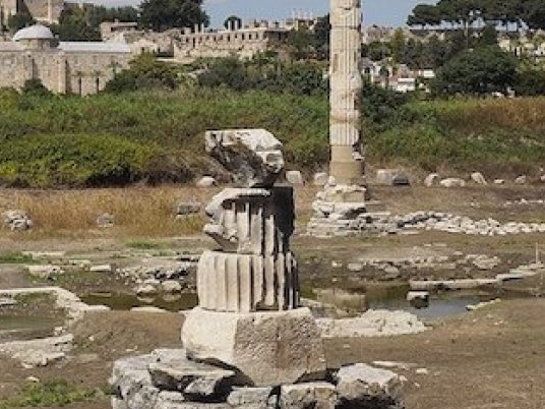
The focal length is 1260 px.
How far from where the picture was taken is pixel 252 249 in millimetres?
8221

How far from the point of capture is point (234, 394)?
7899 millimetres

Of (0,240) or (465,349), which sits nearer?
(465,349)

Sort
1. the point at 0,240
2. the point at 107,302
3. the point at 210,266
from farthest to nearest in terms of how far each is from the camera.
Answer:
the point at 0,240
the point at 107,302
the point at 210,266

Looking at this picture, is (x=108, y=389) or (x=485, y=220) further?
(x=485, y=220)

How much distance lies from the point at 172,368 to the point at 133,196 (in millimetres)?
27956

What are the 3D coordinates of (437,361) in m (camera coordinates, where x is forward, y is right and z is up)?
(14.87, 1.95, -1.86)

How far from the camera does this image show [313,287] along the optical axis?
79.6 feet

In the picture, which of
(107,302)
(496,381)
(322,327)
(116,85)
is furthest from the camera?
(116,85)

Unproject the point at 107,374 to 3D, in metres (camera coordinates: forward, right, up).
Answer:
(14.73, -1.92, -1.98)

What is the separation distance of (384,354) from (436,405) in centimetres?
293

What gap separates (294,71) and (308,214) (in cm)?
3339

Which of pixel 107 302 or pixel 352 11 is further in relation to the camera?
pixel 352 11

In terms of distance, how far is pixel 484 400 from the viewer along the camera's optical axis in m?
12.7

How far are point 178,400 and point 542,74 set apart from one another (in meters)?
63.7

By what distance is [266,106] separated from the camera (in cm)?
4967

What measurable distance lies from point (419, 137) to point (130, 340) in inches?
1229

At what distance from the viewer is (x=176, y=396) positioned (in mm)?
7940

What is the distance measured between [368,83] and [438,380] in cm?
3958

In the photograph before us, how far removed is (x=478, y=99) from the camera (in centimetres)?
5881

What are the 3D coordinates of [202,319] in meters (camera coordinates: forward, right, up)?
(8.23, -0.45, -0.75)

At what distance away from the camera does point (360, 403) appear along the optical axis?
27.1ft

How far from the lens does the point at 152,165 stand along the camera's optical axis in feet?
131
